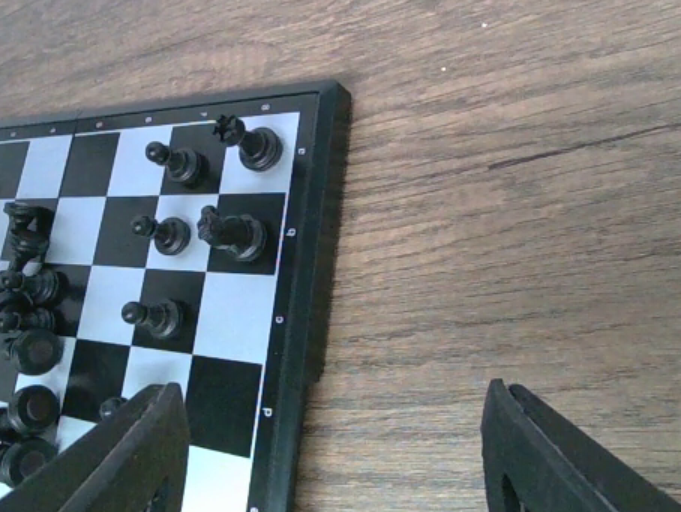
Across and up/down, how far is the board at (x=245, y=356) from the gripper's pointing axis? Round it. left: 3 cm, down: 7 cm
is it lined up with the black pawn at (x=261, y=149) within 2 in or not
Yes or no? yes
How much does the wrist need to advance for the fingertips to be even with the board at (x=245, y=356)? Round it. 10 cm
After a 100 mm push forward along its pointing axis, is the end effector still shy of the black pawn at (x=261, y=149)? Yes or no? yes
